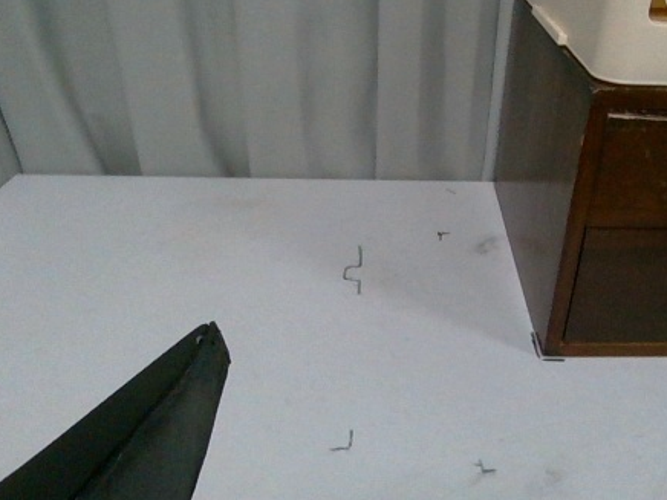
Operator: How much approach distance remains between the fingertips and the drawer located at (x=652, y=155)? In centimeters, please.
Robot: The gripper's remaining advance to be level with the drawer located at (x=652, y=155) is 26.1 cm.
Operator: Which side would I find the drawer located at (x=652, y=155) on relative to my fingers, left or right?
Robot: Horizontally, the drawer located at (x=652, y=155) is offset from the gripper to the right.
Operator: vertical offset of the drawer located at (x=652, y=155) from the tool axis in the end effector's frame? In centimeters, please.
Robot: The TCP, moving up or down in the gripper's frame to center on the drawer located at (x=652, y=155), needs to go 9.2 cm down.
